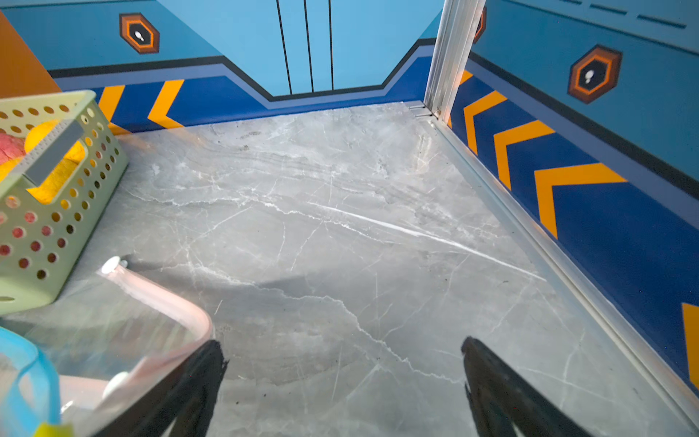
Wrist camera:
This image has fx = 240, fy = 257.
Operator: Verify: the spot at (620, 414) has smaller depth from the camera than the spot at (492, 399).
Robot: no
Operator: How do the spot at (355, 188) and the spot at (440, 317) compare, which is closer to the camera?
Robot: spot at (440, 317)
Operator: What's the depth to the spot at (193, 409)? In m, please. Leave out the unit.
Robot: 0.081
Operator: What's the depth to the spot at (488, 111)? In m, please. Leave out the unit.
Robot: 0.367
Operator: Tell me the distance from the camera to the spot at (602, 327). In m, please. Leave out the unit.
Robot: 0.193
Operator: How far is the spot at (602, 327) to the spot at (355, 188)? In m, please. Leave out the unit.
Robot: 0.240
